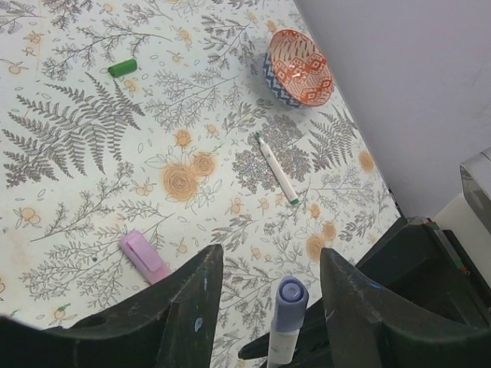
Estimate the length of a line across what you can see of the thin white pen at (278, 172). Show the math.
True span ≈ 10.9 cm
Endpoints: (257, 134), (295, 203)
Span in the image = √((295 - 257)² + (203 - 134)²) = 79 px
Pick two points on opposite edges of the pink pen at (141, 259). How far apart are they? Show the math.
True span ≈ 2.4 cm
Endpoints: (134, 265), (154, 249)
Span in the image = √((154 - 134)² + (265 - 249)²) = 26 px
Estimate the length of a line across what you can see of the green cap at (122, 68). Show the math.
True span ≈ 3.2 cm
Endpoints: (109, 73), (136, 64)
Span in the image = √((136 - 109)² + (73 - 64)²) = 28 px
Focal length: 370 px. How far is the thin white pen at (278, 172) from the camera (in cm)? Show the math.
Depth = focal length · true span / span in the image = 370 · 10.9 / 79 = 51.1 cm
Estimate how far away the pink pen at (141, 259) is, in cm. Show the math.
Depth = focal length · true span / span in the image = 370 · 2.4 / 26 = 34.2 cm
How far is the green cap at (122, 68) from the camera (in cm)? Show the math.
Depth = focal length · true span / span in the image = 370 · 3.2 / 28 = 42.3 cm
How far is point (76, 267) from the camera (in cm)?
33.7
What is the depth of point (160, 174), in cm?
41.0
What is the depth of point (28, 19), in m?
0.360
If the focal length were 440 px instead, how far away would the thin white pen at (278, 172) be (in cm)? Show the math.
Depth = focal length · true span / span in the image = 440 · 10.9 / 79 = 60.7 cm
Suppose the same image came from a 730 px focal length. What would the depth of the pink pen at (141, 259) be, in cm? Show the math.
Depth = focal length · true span / span in the image = 730 · 2.4 / 26 = 67.4 cm
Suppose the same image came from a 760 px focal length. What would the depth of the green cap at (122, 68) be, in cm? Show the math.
Depth = focal length · true span / span in the image = 760 · 3.2 / 28 = 86.9 cm
